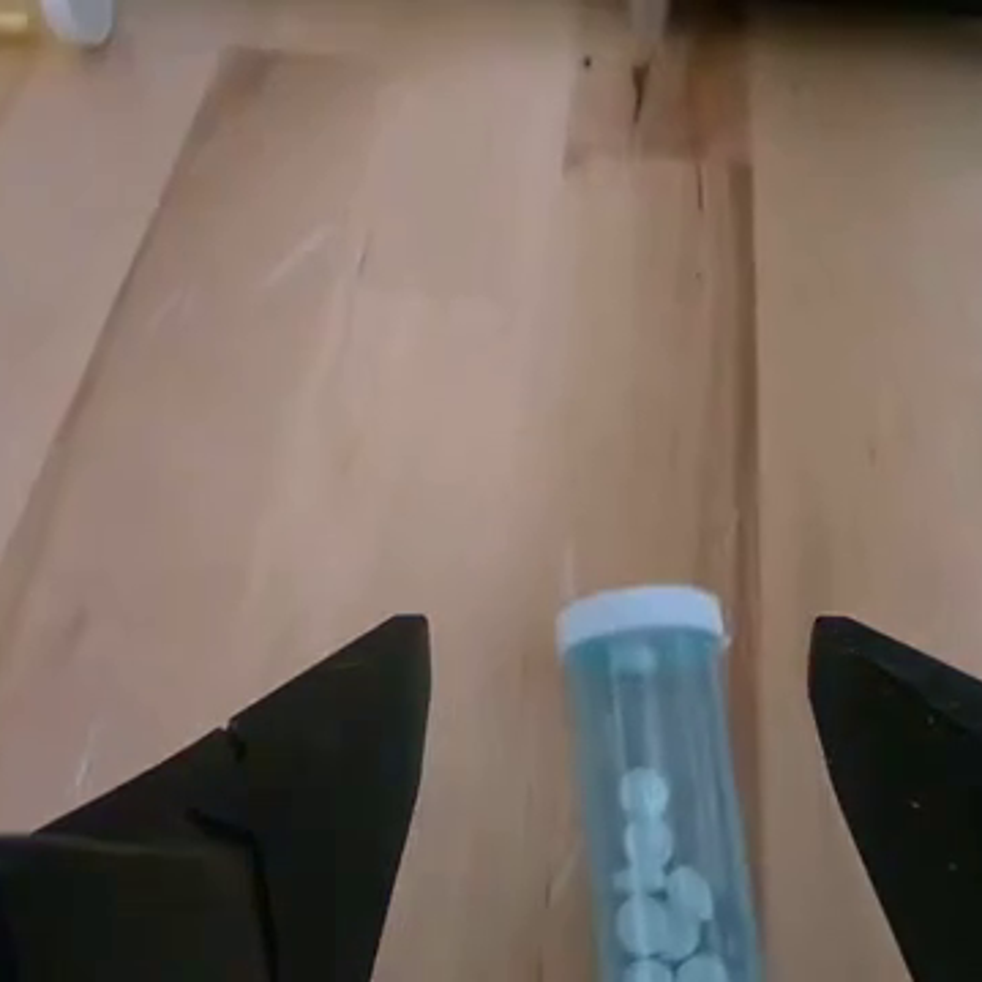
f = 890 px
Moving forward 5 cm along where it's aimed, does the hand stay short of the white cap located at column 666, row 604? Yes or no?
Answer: no
